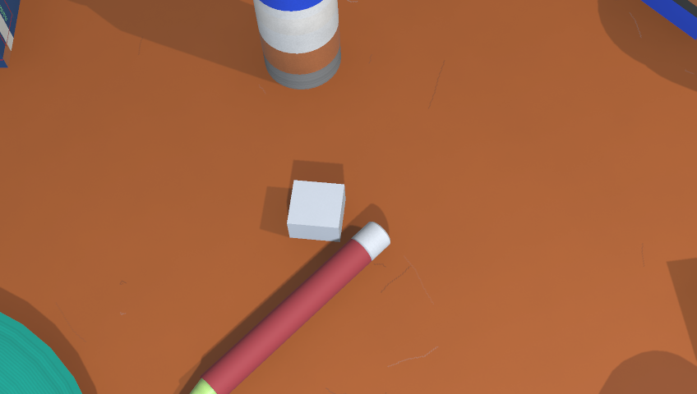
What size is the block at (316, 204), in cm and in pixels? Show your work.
Actual span: about 3.0 cm
Opposite edges: (313, 239), (319, 182)
Apparent span = sqrt((319 - 313)^2 + (239 - 182)^2) = 57 px
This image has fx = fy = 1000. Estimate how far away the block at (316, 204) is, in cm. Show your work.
Depth = focal length * actual span / apparent span = 1000 * 3.0 / 57 = 52.6 cm
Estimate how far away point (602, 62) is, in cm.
57.3
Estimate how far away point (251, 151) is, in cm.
55.4
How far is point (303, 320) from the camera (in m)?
0.495
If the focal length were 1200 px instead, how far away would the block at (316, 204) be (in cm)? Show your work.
Depth = focal length * actual span / apparent span = 1200 * 3.0 / 57 = 63.2 cm
